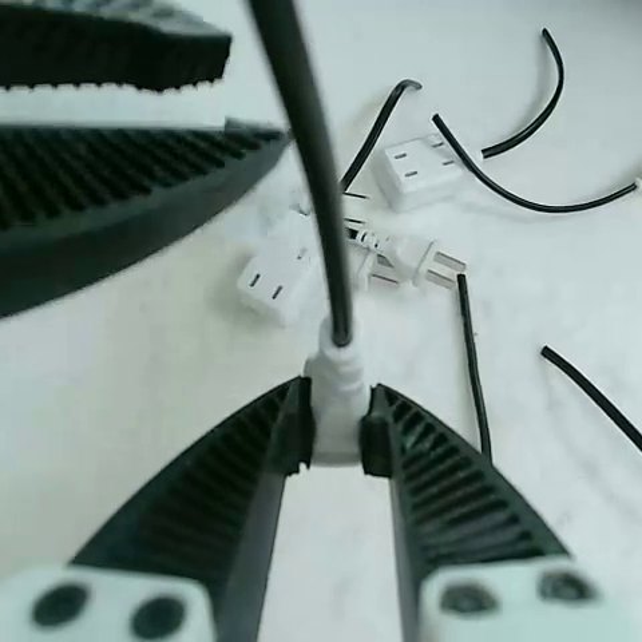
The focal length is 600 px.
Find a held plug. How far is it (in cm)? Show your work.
Pixel: (333, 373)
Endpoints: (312, 393), (369, 389)
Size in the image = √((369 - 312)² + (393 - 389)²) = 57 px
True size ≈ 1.2 cm
Depth = focal length · true size / size in the image = 600 · 1.2 / 57 = 12.6 cm
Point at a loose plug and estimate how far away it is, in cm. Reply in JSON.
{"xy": [413, 254], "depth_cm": 30.3}
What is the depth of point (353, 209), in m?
0.31
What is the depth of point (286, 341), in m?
0.28
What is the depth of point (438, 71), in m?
0.35
